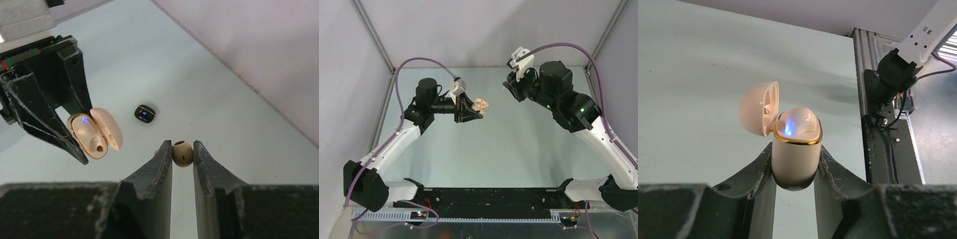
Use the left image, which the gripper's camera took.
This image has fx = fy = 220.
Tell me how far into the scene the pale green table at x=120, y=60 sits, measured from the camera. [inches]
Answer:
26
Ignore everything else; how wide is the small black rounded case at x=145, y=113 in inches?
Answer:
2
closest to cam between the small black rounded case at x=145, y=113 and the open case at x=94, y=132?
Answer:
open case
